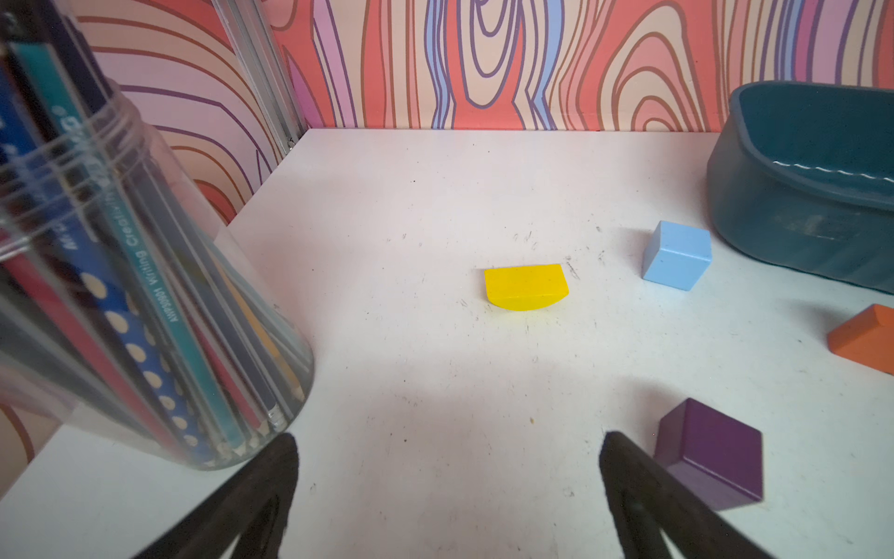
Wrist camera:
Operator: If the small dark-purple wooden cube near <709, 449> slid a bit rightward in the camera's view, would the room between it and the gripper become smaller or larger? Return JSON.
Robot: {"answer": "larger"}
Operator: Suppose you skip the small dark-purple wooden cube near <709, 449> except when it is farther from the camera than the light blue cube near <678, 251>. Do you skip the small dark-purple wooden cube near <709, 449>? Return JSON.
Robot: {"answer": "yes"}
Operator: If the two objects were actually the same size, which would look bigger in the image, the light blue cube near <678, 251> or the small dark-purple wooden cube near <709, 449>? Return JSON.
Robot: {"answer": "the small dark-purple wooden cube"}
